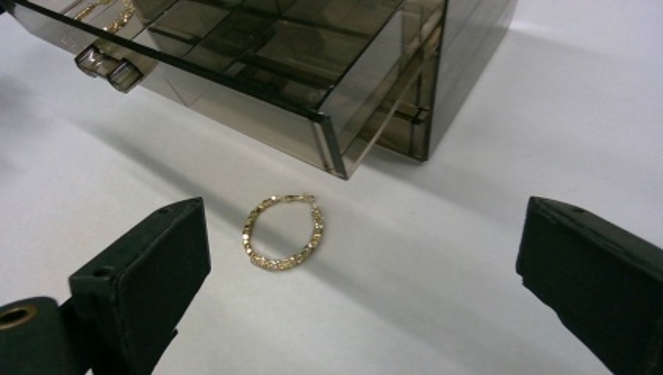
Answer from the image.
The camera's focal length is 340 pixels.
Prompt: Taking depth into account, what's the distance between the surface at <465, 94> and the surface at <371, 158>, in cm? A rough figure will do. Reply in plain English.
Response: Estimated: 7 cm.

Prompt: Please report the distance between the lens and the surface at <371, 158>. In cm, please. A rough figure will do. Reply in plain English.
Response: Roughly 20 cm from the viewpoint.

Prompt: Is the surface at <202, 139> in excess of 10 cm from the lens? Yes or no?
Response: Yes

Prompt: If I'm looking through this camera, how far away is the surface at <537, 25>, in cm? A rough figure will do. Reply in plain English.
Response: Somewhere near 24 cm.

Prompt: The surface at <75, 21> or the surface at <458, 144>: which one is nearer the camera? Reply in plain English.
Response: The surface at <75, 21>, by the look of it.

